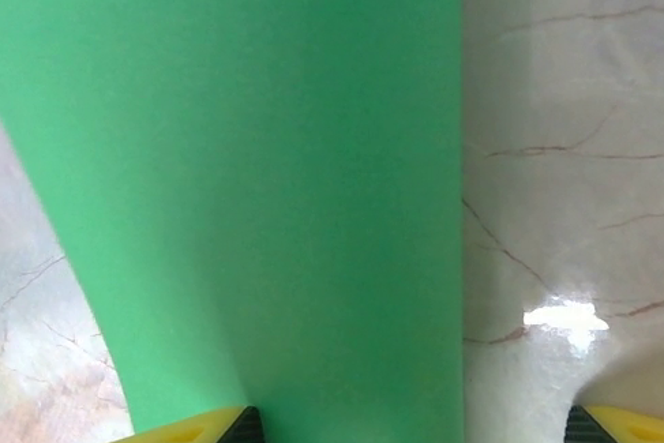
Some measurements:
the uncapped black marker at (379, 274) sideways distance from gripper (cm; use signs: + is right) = No uncapped black marker in view
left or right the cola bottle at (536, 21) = Cola bottle not visible
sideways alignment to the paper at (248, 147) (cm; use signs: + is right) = -2.9
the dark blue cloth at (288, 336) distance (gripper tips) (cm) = Dark blue cloth not visible
